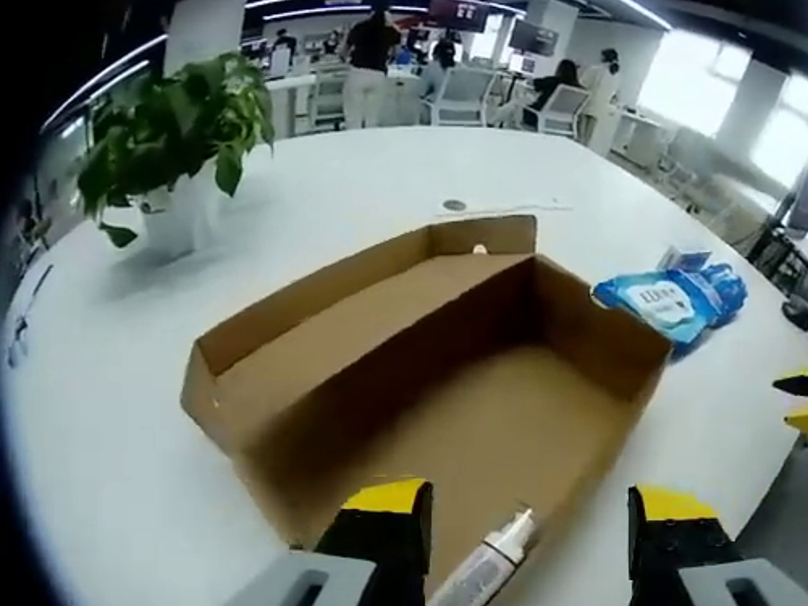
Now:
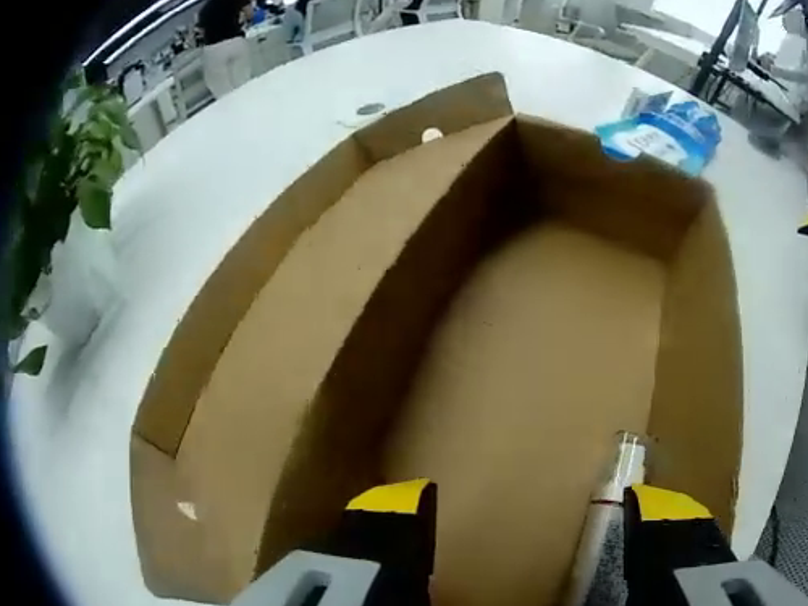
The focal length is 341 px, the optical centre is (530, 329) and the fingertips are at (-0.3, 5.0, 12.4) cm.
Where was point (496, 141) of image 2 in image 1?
[511, 271]
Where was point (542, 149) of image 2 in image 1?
[547, 286]
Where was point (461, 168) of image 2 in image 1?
[475, 284]
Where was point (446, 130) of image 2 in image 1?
[490, 249]
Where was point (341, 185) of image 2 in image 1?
[407, 262]
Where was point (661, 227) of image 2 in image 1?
[626, 370]
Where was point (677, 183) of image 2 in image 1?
[643, 335]
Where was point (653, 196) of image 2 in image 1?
[623, 342]
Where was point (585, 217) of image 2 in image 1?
[567, 348]
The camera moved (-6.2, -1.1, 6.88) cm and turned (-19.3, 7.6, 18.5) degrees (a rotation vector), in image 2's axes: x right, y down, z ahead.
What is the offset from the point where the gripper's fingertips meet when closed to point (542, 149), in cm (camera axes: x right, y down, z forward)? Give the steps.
Same point in image 1: (547, 286)
Lens distortion: noticeable, but triangulation still works here
Without the rotation = (547, 286) rotated by (19.3, -7.6, -18.5) degrees = (465, 165)
Shift in x = 465 - 542 = -77 px
Pixels from centre = 465 - 530 = -65 px
Depth = (focal length * move right - pixels from centre * move ahead) / shift = (341 * (-6.2) - (-65) * 6.88) / (-77) = (-2114.2 - (-447.2)) / (-77) = -1667 / (-77) = 21.6 cm
Right of the camera ~ 0.8 cm
Down from the camera ~ -12.7 cm
Offset = (right, down, depth) - fingertips = (0.8, -12.7, 21.6) - (-0.3, 5.0, 12.4) = (1.1, -17.7, 9.2) cm
Would the fingertips close on that exact spot? no
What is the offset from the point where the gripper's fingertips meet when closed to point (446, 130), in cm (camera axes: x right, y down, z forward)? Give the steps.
Same point in image 1: (490, 249)
Lens distortion: too large to triangulate
Depth by eye ~ 22.7 cm
Right of the camera ~ -6.6 cm
Down from the camera ~ -15.5 cm
Offset = (right, down, depth) - fingertips = (-6.6, -15.5, 22.7) - (-0.3, 5.0, 12.4) = (-6.3, -20.5, 10.3) cm
Would the fingertips close on that exact spot? no
